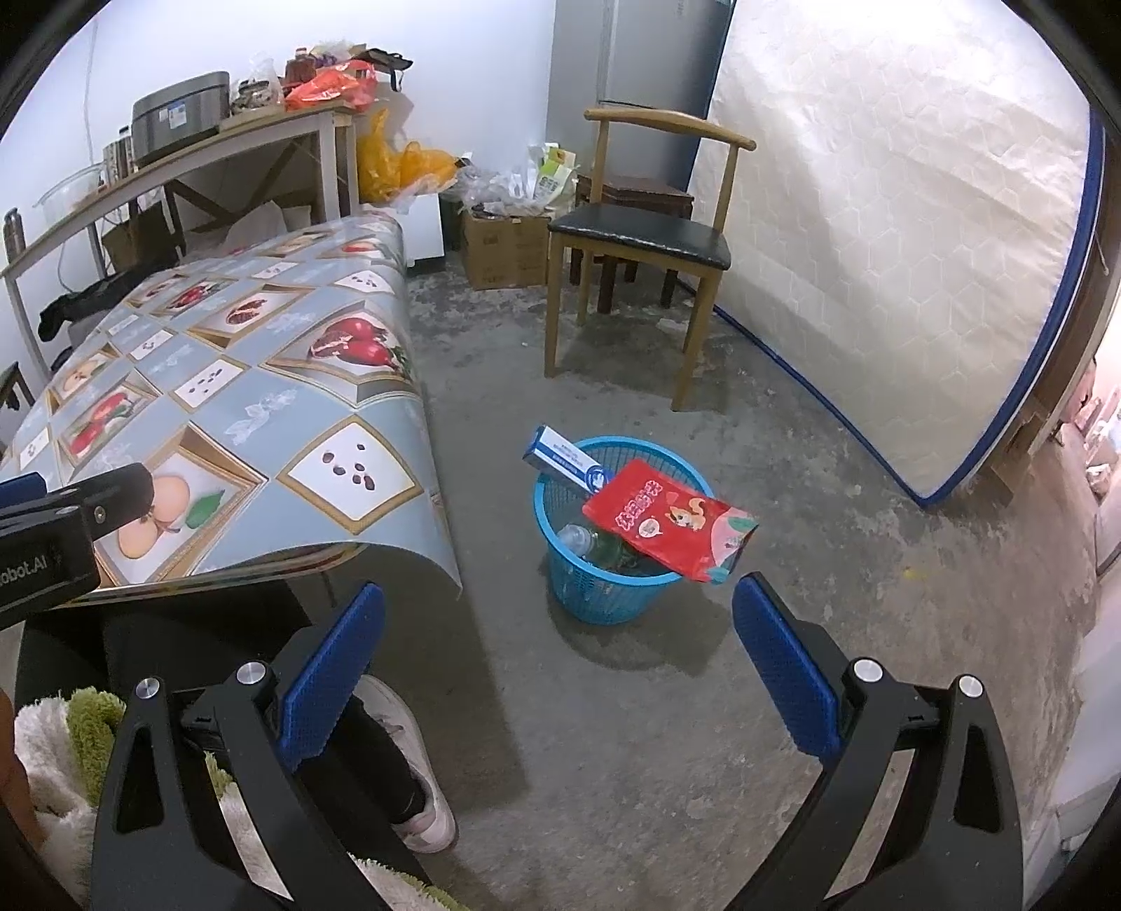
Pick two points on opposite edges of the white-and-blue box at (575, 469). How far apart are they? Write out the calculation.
Actual size ≈ 11.4 cm
Endpoints: (532, 440), (601, 487)
Size in pixels = √((601 - 532)² + (487 - 440)²) = 83 px
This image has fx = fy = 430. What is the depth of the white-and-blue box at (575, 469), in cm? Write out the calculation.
Distance = focal length × actual size / size in pixels = 430 × 11.4 / 83 = 59.1 cm
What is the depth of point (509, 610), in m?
0.663
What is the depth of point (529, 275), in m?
1.516
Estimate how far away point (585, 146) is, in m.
1.451
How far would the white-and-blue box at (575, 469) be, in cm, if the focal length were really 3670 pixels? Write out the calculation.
Distance = focal length × actual size / size in pixels = 3670 × 11.4 / 83 = 504.1 cm
